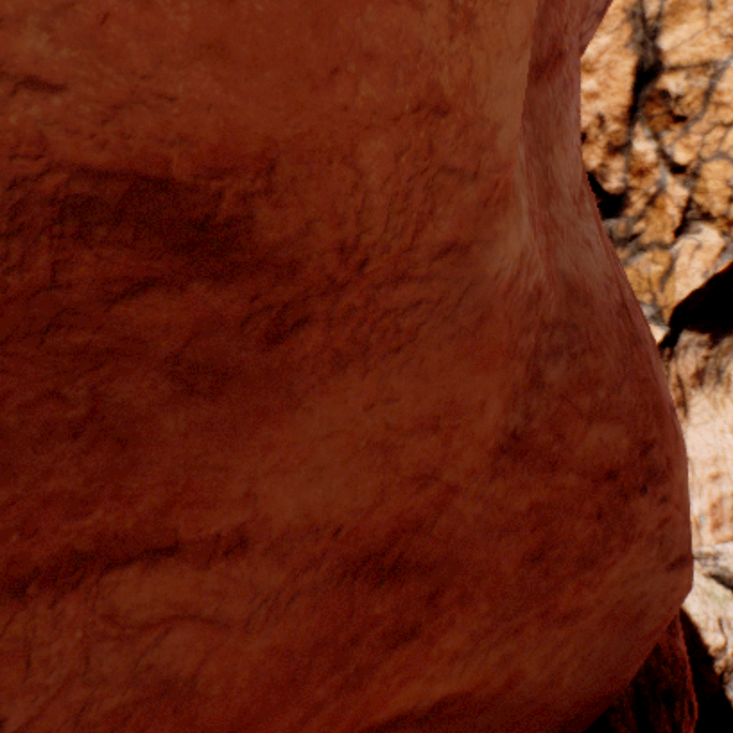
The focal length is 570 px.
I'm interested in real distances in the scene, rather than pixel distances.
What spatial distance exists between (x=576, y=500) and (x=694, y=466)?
16.8 metres

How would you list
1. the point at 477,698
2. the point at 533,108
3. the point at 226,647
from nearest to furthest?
the point at 226,647, the point at 533,108, the point at 477,698

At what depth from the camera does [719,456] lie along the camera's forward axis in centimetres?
1700

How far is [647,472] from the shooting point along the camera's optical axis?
333 centimetres

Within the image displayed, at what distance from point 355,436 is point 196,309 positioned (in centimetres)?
71

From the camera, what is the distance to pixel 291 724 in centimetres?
215

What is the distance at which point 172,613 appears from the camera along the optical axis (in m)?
1.65

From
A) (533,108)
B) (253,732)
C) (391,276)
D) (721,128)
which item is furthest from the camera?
(721,128)

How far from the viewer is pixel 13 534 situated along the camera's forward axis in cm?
136

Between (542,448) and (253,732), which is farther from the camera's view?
(542,448)

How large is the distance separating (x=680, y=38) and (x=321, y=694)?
20247mm

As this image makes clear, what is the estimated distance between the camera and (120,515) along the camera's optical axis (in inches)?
58.7

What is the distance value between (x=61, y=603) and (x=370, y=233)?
1.10 m

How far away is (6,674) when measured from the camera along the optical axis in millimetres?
1431

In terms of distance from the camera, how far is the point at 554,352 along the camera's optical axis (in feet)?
8.82

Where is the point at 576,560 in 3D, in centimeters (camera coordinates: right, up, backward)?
(111, -99, -302)

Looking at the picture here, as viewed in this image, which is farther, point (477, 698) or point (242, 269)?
point (477, 698)

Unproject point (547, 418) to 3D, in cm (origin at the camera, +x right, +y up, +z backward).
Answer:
(87, -24, -270)

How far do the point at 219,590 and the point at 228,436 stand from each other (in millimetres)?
438

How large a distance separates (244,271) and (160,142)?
349mm

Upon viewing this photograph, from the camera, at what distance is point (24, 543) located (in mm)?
1379

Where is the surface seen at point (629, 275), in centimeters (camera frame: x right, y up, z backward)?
(932, 323, -1893)

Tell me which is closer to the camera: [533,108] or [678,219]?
[533,108]
